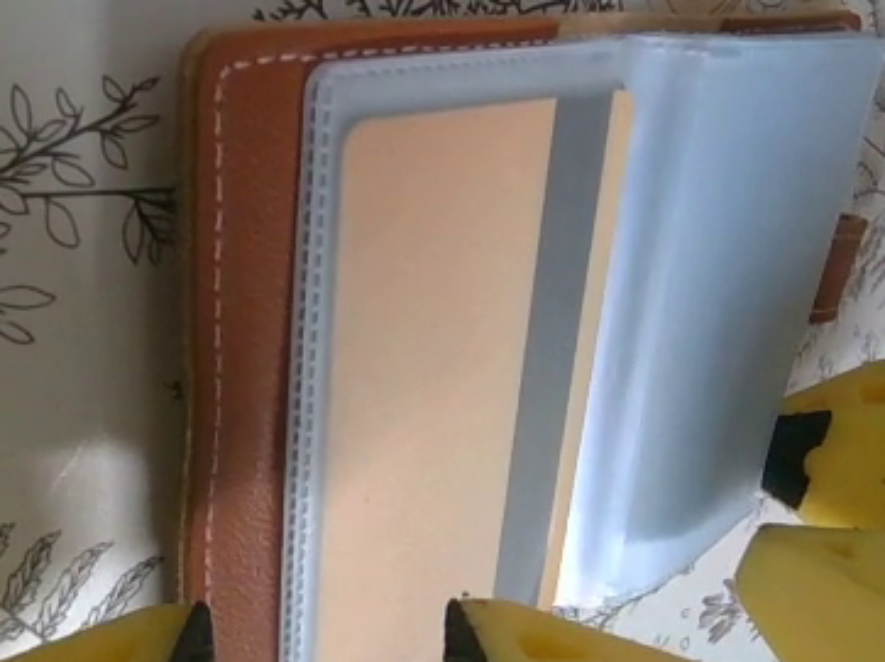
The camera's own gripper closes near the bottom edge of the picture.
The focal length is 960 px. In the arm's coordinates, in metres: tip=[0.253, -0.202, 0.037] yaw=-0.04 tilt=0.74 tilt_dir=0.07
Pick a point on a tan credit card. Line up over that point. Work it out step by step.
Tan credit card: at (438, 370)
Spot straight below the gripper: (232, 570)
Gap right in the image: about 0.030 m
Gap up in the image: about 0.014 m
Image right, in the arm's axes = (cos(yaw), sin(yaw)) = (cos(-0.04), sin(-0.04)) = (0.999, -0.040)
Image up, in the arm's axes = (-sin(yaw), cos(yaw)) = (0.040, 0.999)
Move = gap right * image right + gap up * image up = 0.030 * (0.999, -0.040) + 0.014 * (0.040, 0.999) = (0.031, 0.013) m
New position = tip + move = (0.253, -0.202) + (0.031, 0.013) = (0.284, -0.189) m
Distance to move = sqrt(0.031^2 + 0.013^2) = 0.034 m
Already lined up (within 0.02 m)? 0.034 >= 0.02, so no
